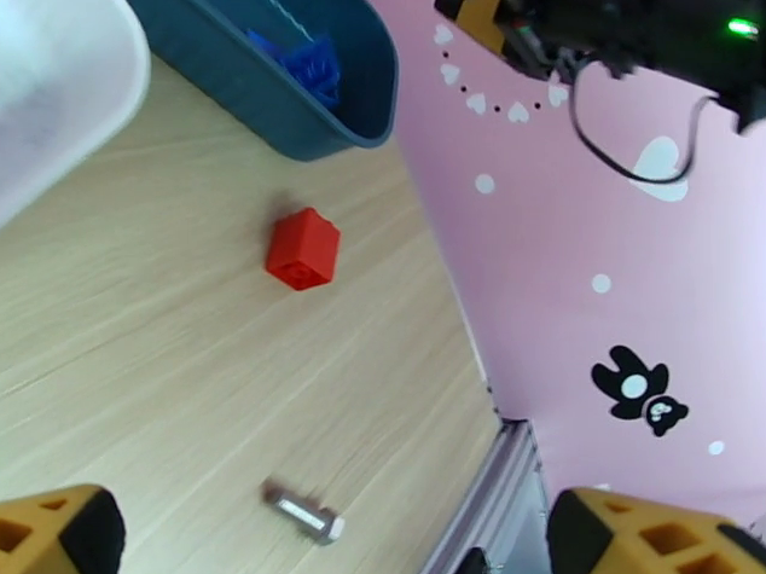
Which lateral direction should the end effector move to line up with the white tub at x=116, y=65?
left
in this photo, which way does the lone red lego at x=303, y=248 have to slide to end up at the white tub at x=116, y=65: right or left?
left
Looking across the image horizontally, which side of the metal screw are the gripper fingers on?
right
Is the lone red lego at x=303, y=248 located up or down from the white tub at x=116, y=65, as seen in the picture?
down
With respect to the camera, is the lone red lego at x=303, y=248 moved farther or closer when it's brought to the white tub at x=116, y=65?
closer
